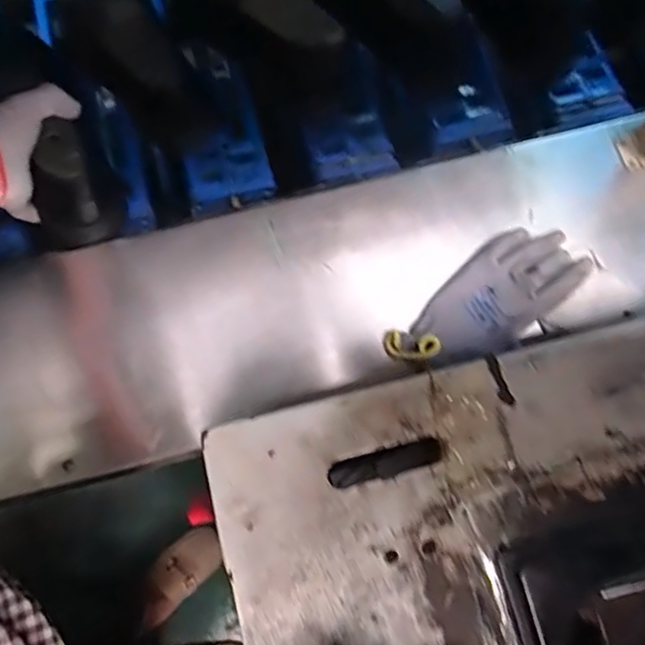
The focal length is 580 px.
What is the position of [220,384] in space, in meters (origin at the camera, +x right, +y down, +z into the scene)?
(-0.098, 0.060, 0.557)

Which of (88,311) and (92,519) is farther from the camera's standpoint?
(92,519)

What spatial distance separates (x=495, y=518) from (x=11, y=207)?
0.495 meters

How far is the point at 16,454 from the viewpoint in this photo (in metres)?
0.548

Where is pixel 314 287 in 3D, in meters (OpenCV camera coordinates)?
(-0.008, -0.035, 0.578)

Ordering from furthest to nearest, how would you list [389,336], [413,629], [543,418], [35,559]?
[35,559] → [389,336] → [543,418] → [413,629]

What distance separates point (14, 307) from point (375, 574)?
441mm

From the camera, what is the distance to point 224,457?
39.1 centimetres

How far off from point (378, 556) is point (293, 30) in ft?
1.653

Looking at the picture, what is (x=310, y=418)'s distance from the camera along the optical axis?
1.295ft

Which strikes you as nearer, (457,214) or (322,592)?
(322,592)

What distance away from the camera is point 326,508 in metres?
0.383

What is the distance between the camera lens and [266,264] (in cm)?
58.8

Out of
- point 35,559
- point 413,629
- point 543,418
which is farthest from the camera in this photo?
point 35,559

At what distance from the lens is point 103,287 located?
0.587 meters

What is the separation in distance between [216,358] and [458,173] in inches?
12.41

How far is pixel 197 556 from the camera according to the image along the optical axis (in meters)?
1.127

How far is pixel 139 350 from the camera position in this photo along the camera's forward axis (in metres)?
0.571

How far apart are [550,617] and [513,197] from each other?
401 mm

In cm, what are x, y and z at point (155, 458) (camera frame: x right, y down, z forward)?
(-15.7, 12.7, 54.5)

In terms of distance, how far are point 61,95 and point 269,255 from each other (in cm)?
24.1

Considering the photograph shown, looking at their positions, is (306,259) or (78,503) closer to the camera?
(306,259)

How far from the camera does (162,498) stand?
123.4cm
